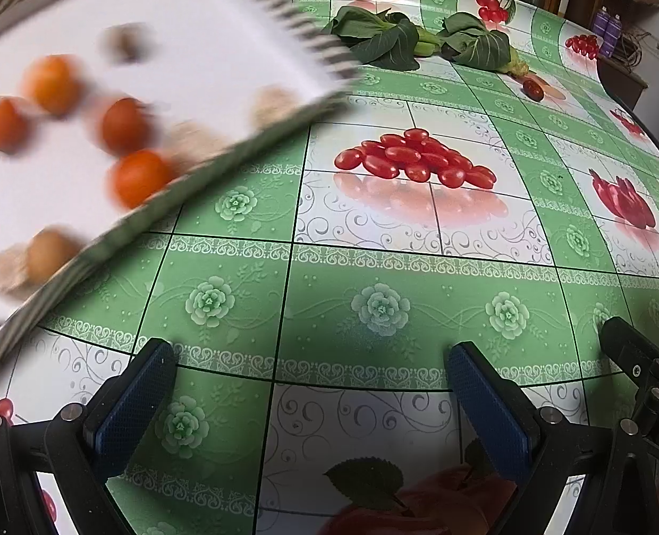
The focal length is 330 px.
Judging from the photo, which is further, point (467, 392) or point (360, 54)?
point (360, 54)

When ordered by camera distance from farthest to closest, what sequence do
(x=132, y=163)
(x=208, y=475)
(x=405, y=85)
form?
(x=405, y=85) → (x=132, y=163) → (x=208, y=475)

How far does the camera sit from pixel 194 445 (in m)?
0.093

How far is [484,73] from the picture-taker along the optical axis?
283 millimetres

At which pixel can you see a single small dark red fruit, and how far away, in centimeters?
(534, 89), 25.1 centimeters

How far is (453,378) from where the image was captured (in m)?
0.106

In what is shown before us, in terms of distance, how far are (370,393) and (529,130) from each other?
0.803 ft

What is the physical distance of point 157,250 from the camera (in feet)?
0.451

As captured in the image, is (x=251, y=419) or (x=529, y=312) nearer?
(x=251, y=419)

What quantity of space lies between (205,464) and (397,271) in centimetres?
10.6

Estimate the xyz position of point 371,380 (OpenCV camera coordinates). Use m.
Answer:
(0.015, 0.040, 0.111)

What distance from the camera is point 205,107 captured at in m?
0.153

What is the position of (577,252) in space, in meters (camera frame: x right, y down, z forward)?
(0.145, -0.008, 0.151)

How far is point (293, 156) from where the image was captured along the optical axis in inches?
6.90

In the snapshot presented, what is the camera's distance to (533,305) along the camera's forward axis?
5.16 inches

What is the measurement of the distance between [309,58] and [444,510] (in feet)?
0.756

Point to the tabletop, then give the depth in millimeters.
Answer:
[369, 282], 134 millimeters

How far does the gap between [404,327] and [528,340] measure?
5.8 centimetres

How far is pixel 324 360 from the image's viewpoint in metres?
0.115
